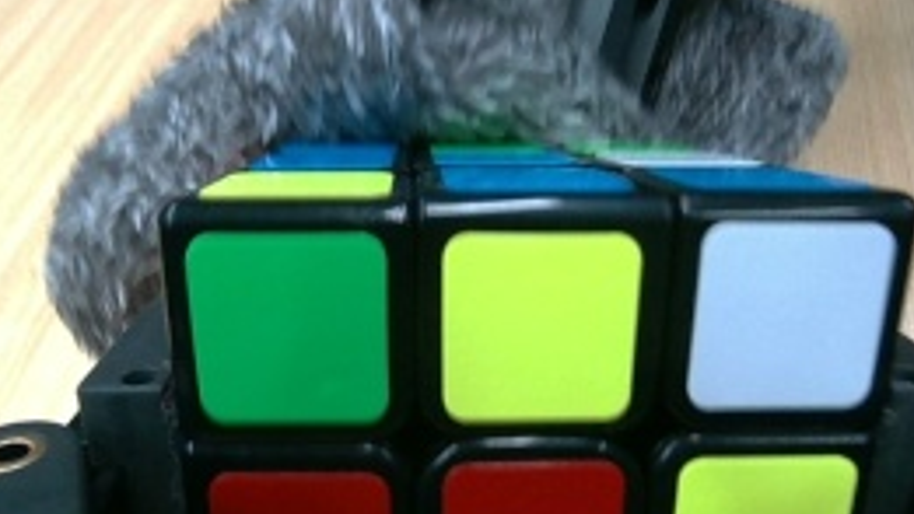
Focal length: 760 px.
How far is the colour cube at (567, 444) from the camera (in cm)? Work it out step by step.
Actual size ≈ 5.8 cm
Edges: (183, 444), (870, 444)
Apparent size = 870 − 183 = 687 px
Distance = focal length × actual size ÷ apparent size = 760 × 5.8 ÷ 687 = 6.4 cm
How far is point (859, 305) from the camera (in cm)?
6.1
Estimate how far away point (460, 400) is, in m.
0.063
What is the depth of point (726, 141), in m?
0.133
